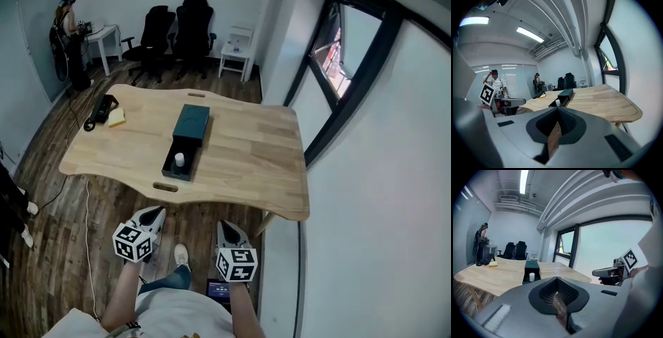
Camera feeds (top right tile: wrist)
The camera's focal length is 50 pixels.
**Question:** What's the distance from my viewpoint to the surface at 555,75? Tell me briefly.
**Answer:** Estimated at 3.21 m.

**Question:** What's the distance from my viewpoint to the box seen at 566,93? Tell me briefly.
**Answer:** Estimated at 0.62 m.

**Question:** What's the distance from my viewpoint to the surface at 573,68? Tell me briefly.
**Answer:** Estimated at 2.68 m.

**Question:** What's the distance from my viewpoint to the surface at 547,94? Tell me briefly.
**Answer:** Estimated at 1.00 m.

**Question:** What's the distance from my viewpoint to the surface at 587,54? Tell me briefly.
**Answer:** Estimated at 1.52 m.

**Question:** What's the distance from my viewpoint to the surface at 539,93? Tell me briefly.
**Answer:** Estimated at 1.01 m.

